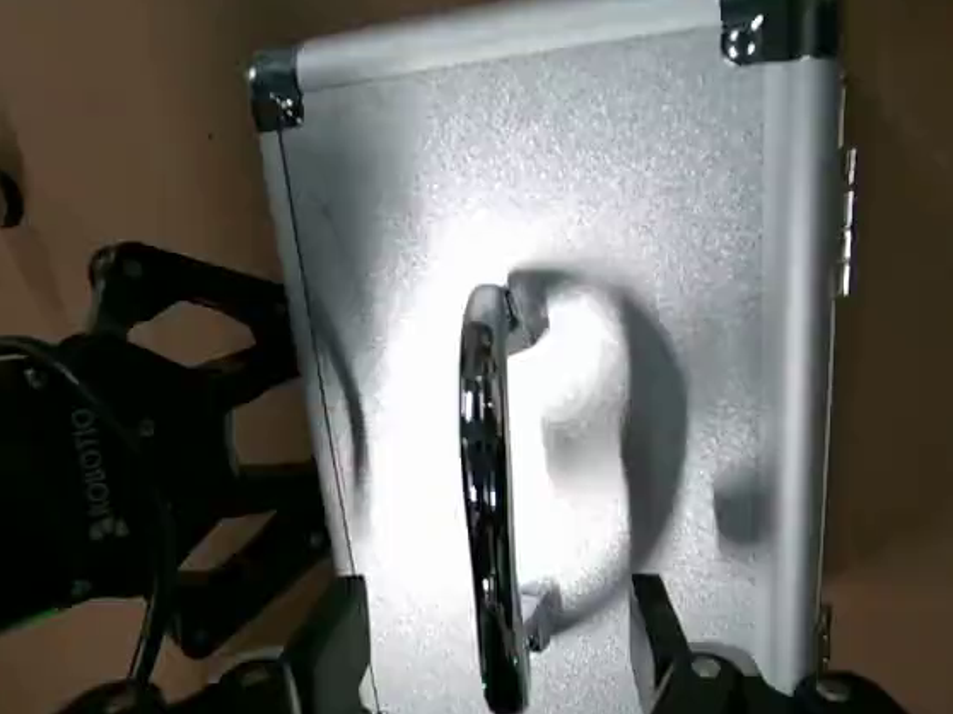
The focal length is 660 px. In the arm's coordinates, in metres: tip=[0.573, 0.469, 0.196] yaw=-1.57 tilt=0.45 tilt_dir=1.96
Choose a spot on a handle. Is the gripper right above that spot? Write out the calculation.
Handle: at (485, 499)
Where the gripper would land: (502, 596)
Gap right in the image ≈ 0.000 m
Gap up in the image ≈ 0.027 m
Image right, in the arm's axes = (cos(yaw), sin(yaw)) = (cos(-1.57), sin(-1.57)) = (0.001, -1.000)
Image up, in the arm's axes = (-sin(yaw), cos(yaw)) = (1.000, 0.001)
Move = gap right × image right + gap up × image up = 0.000 × (0.001, -1.000) + 0.027 × (1.000, 0.001) = (0.027, 0.000) m
Goal = tip + move = (0.573, 0.469) + (0.027, 0.000) = (0.600, 0.469) m
Distance to move = √(0.027² + 0.000²) = 0.027 m
Lined up (within 0.02 m)? 0.027 ≥ 0.02, so no
